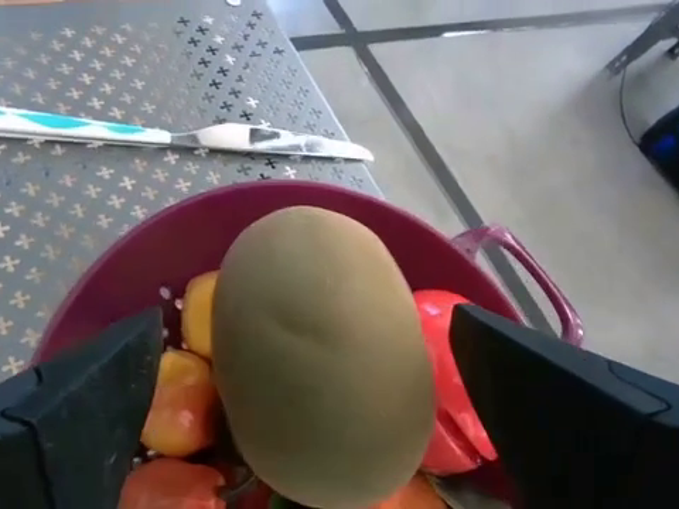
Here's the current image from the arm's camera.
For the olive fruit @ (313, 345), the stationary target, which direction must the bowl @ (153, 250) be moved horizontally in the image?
right
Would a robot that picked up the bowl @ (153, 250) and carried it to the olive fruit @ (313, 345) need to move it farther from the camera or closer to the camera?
closer
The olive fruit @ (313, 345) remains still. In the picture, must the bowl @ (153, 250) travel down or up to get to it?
down
